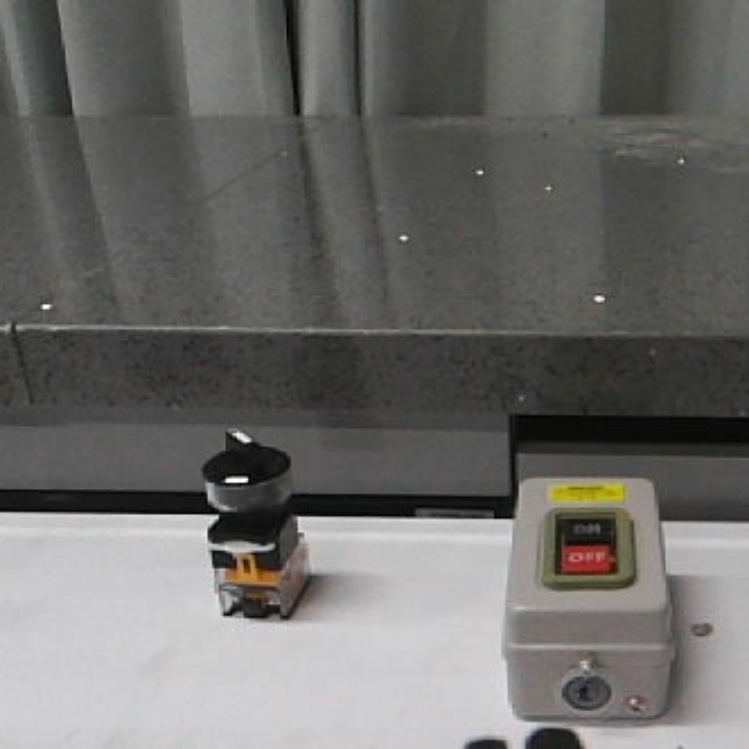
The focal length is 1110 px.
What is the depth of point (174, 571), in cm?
49.1
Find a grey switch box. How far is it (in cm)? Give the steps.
Position in the image: (587, 644)
Endpoints: (506, 600), (668, 600)
Apparent span = 668 - 506 = 162 px
True span ≈ 5.5 cm
Depth = focal length * true span / apparent span = 1110 * 5.5 / 162 = 37.7 cm
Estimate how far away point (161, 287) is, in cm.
53.9
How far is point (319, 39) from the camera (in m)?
0.999
